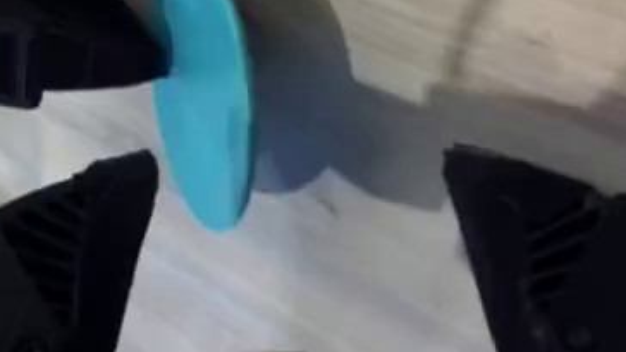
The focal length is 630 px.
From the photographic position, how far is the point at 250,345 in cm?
34.2

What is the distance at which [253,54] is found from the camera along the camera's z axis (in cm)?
26.4

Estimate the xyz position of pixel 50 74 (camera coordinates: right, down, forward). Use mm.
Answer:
(-103, -40, 241)

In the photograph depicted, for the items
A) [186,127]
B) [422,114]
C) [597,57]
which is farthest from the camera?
[186,127]

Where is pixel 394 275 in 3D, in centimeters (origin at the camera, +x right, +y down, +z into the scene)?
(3.4, 4.1, 26.9)

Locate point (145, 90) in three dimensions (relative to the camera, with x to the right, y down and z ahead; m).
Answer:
(-0.084, -0.043, 0.310)

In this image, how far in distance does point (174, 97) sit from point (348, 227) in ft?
0.325

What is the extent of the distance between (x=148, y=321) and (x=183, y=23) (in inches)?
8.10

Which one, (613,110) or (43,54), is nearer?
(613,110)

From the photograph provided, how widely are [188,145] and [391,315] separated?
0.115 m

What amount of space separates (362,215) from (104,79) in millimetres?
122

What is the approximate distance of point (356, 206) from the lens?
0.872ft

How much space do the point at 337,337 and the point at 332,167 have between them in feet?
0.287

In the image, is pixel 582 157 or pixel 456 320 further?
pixel 456 320

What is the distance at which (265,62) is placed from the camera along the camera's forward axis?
10.35 inches

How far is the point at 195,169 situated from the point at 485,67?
0.421 feet

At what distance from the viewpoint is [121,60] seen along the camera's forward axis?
0.260 metres

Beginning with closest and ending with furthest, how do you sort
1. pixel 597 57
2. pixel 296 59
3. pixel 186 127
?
1. pixel 597 57
2. pixel 296 59
3. pixel 186 127

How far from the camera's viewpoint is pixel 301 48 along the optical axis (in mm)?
250

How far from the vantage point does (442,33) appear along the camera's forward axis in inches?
8.50

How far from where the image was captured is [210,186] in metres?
0.258

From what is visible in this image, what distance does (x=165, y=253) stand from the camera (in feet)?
1.154

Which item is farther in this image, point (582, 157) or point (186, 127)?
point (186, 127)
